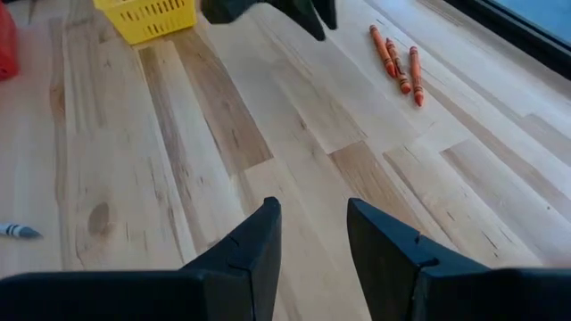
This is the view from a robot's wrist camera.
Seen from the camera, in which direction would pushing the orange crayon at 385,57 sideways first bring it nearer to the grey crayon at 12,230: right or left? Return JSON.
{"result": "left"}
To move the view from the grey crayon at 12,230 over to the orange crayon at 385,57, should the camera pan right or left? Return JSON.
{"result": "right"}
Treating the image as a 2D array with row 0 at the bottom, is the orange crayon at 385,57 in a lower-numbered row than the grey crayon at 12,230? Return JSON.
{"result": "no"}
